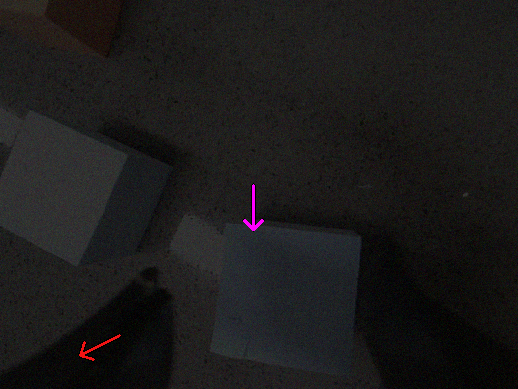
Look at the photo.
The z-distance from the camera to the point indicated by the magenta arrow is 17.7 cm.
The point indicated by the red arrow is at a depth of 7.2 cm.
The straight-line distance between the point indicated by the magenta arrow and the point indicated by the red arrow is 10.9 cm.
